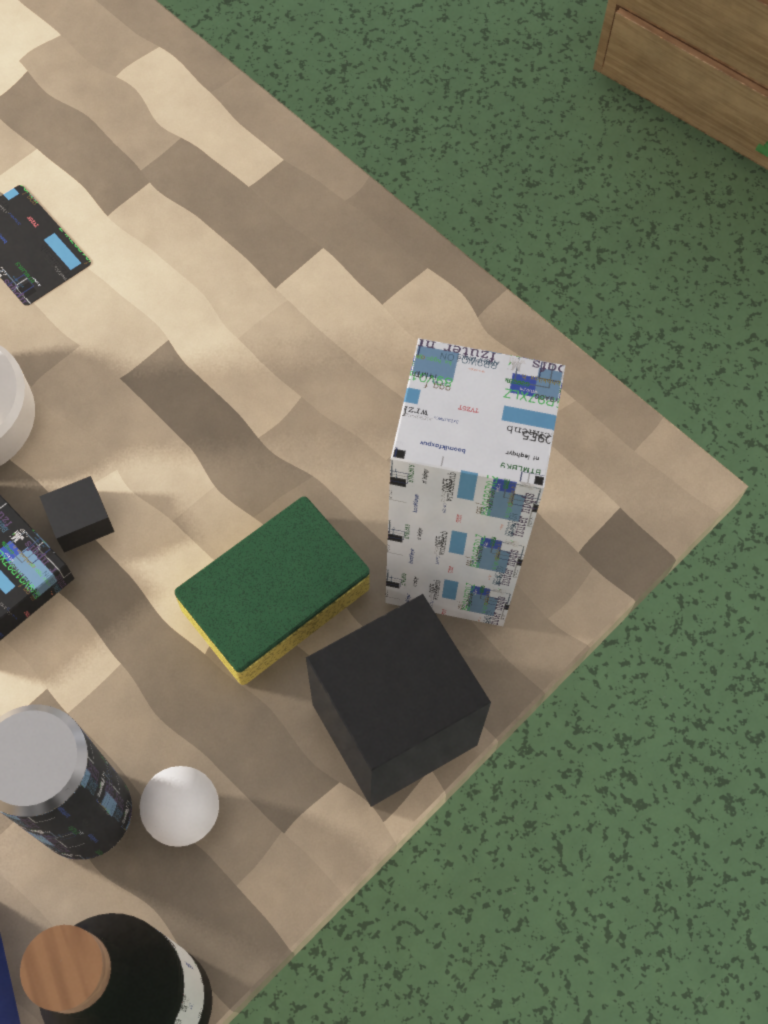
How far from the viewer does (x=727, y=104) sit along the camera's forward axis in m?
1.930

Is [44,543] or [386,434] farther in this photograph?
[386,434]

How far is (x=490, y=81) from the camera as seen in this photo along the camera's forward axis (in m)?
2.059

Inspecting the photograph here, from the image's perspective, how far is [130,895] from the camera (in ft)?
2.323

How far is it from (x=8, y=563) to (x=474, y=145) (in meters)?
1.430

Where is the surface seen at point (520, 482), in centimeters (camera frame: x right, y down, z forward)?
(6.3, -1.4, 59.4)

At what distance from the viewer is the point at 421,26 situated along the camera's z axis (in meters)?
2.104

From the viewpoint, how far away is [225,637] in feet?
2.411

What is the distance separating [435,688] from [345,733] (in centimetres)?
5.3

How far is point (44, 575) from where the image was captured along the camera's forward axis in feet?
2.483

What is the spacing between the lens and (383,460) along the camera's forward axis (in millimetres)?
817

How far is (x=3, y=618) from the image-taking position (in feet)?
2.454

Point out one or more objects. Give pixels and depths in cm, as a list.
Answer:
- box (397, 699): 65.9 cm

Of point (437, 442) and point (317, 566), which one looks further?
point (317, 566)

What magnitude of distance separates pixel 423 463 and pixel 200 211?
14.85 inches

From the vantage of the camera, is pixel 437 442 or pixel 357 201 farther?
pixel 357 201

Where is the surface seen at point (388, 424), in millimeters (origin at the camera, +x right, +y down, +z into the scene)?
(3, -56, 827)

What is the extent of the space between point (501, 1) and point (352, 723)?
1.764 meters
